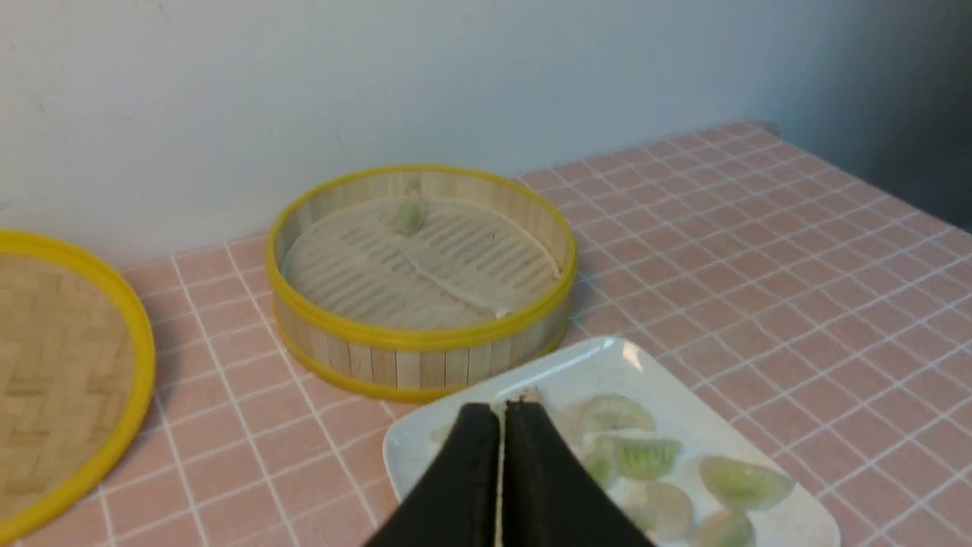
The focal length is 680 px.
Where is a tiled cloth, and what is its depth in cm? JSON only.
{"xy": [774, 276], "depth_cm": 71.6}
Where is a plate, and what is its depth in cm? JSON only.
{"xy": [602, 365], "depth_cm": 55.5}
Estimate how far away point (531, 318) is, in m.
0.526
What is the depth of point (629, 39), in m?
0.804
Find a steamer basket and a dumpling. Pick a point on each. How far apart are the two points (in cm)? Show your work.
Steamer basket: pixel (511, 257), depth ~ 63.2 cm
Dumpling: pixel (747, 487), depth ~ 46.0 cm
Offset in the image plane ~ 22.1 cm
Depth offset = 63.2 - 46.0 = 17.2 cm
Distance = sqrt(offset in the image plane**2 + depth offset**2) = sqrt(22.1**2 + 17.2**2) = 28.0 cm
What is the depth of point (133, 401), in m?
0.467
